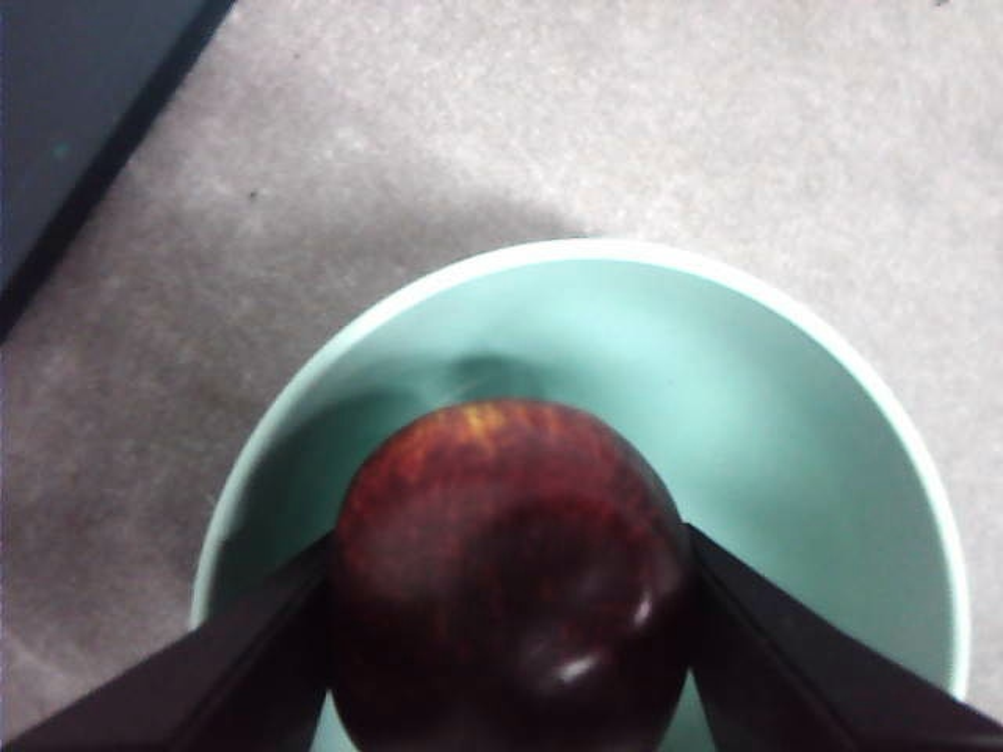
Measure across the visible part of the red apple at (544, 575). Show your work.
Physical span ≈ 5.1 cm
Opposite edges: (331, 575), (691, 575)
Apparent span = 691 − 331 = 360 px
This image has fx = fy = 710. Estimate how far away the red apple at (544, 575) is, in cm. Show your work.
Distance from the camera = focal length × physical span / apparent span = 710 × 5.1 / 360 = 10.1 cm
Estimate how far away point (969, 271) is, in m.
0.179
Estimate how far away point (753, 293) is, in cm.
11.6
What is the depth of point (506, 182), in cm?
17.0
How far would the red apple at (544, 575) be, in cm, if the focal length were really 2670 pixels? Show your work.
Distance from the camera = focal length × physical span / apparent span = 2670 × 5.1 / 360 = 37.8 cm
